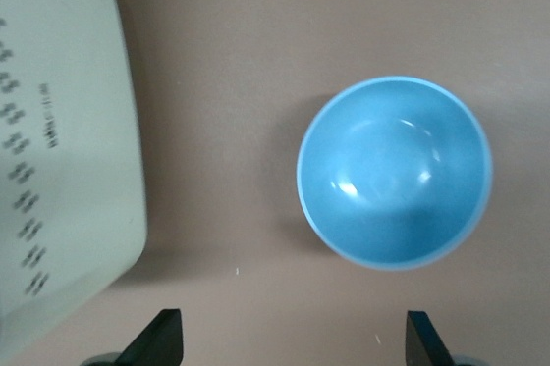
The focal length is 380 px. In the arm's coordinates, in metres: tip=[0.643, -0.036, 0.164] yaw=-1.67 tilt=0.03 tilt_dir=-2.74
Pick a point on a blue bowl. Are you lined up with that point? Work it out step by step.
Blue bowl: pixel (396, 171)
Going straight down, the gripper lands at: (302, 240)
Offset right in the picture ≈ 0.078 m
Offset up in the picture ≈ 0.059 m
Picture right, in the arm's axes = (cos(yaw), sin(yaw)) = (cos(-1.67), sin(-1.67)) = (-0.099, -0.995)
Picture up, in the arm's axes = (-sin(yaw), cos(yaw)) = (0.995, -0.099)
Move = offset right × picture right + offset up × picture up = 0.078 × (-0.099, -0.995) + 0.059 × (0.995, -0.099) = (0.051, -0.083) m
Goal = tip + move = (0.643, -0.036) + (0.051, -0.083) = (0.694, -0.119) m
Length of the move = √(0.051² + (-0.083)²) = 0.097 m
Lined up (within 0.02 m)? 0.097 ≥ 0.02, so no
